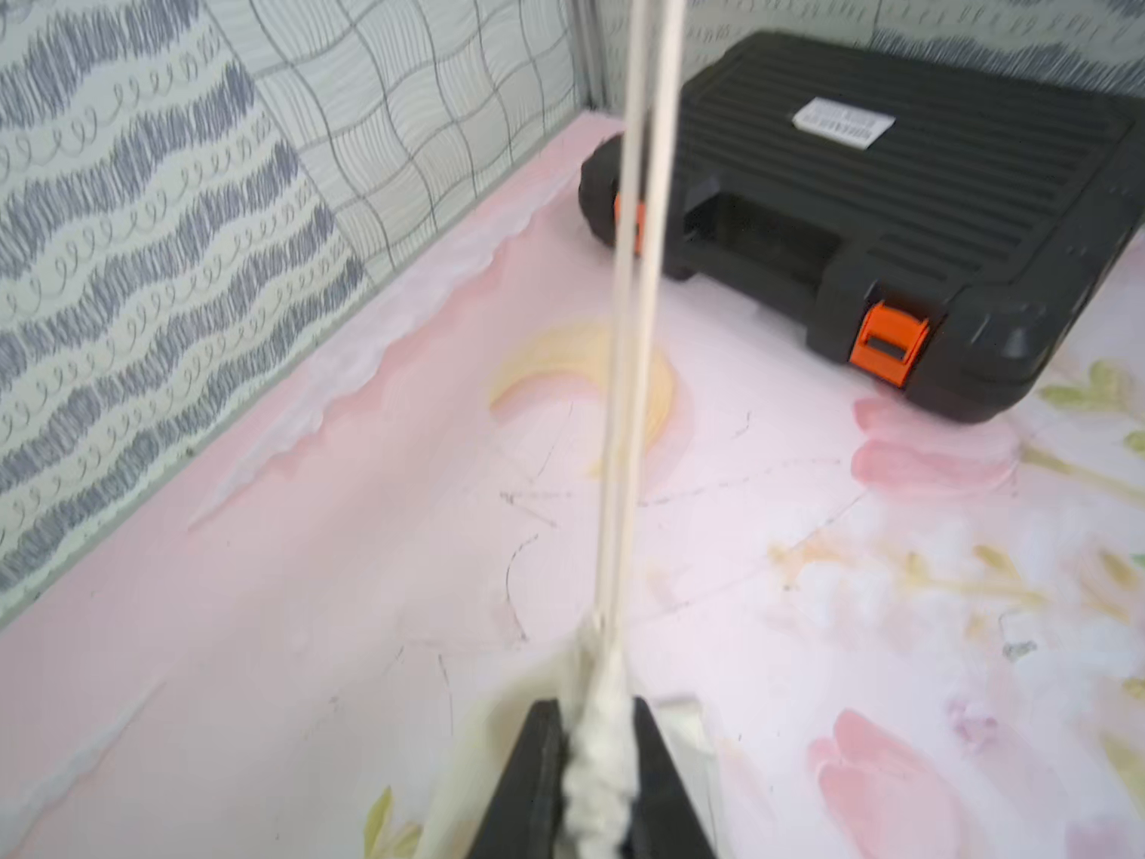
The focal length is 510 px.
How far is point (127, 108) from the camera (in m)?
0.35
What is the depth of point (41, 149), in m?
0.33
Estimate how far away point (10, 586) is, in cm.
41.0
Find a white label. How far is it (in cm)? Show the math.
Position in the image: (844, 125)
Endpoints: (797, 112), (881, 134)
Size in the image = sqrt((881 - 797)^2 + (134 - 112)^2) = 87 px
Real size: about 7.0 cm
Depth = focal length * real size / size in the image = 510 * 7.0 / 87 = 41.0 cm
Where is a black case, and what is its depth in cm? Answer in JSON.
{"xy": [971, 236], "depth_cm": 32.1}
